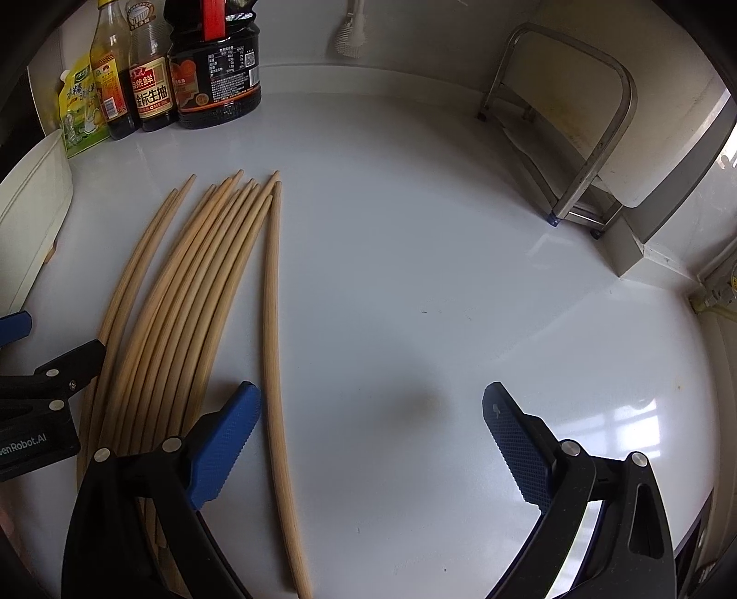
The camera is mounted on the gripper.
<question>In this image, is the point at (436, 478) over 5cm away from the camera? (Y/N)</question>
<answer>Y.</answer>
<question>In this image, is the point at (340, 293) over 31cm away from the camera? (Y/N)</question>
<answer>N.</answer>
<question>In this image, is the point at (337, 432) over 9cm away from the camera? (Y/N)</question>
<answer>Y.</answer>
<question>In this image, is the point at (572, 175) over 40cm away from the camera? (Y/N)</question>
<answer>N.</answer>
